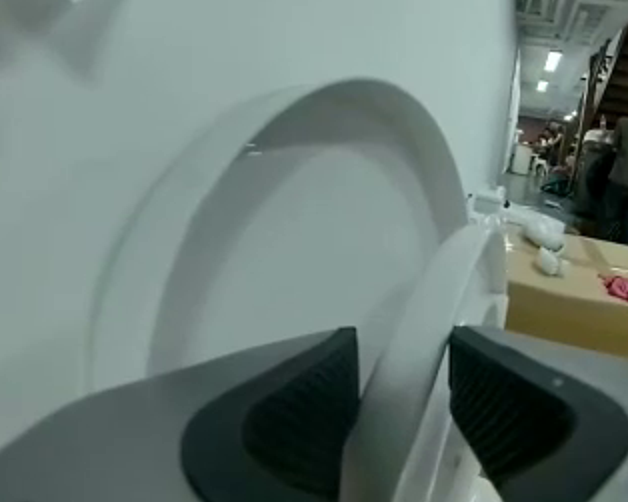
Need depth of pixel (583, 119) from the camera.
285.3 cm.
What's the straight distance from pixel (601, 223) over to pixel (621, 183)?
44.6 cm.
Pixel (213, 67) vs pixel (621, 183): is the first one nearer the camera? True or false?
True.
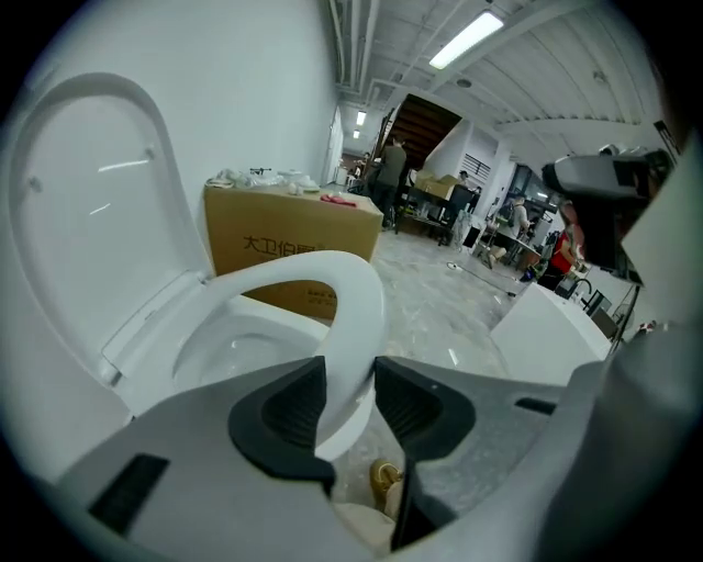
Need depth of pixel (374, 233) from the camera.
67.6 cm.
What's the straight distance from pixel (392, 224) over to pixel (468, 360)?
251.3 cm.
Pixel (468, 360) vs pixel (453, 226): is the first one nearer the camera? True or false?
True.
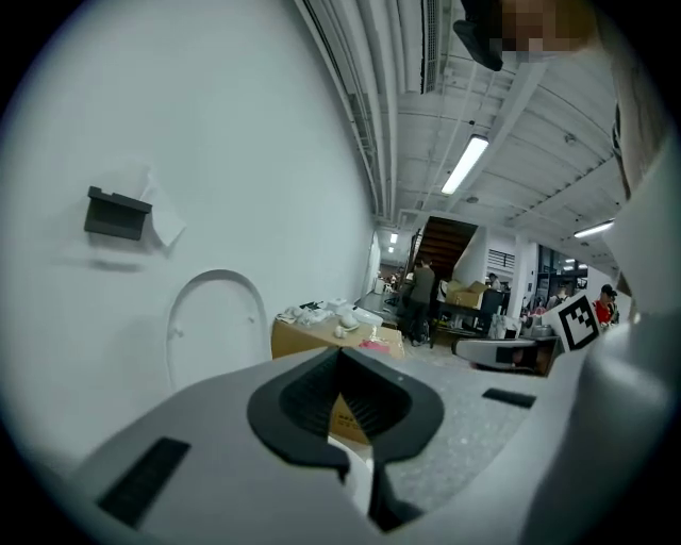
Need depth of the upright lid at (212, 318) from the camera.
40.0 cm.
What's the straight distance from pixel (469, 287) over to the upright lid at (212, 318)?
423.5 cm.
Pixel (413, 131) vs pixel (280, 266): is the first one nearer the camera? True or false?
False.
